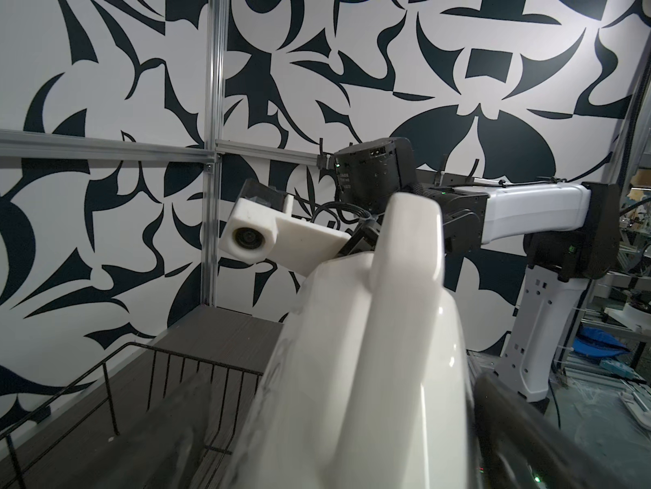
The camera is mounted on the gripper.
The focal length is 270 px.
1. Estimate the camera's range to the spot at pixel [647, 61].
54.0 cm
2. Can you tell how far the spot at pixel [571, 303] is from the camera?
38.0 cm
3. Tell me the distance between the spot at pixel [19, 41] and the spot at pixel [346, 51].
57.8 cm
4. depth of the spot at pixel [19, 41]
36.8 cm
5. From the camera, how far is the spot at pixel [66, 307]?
50.5 cm
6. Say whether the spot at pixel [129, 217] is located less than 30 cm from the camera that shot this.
No
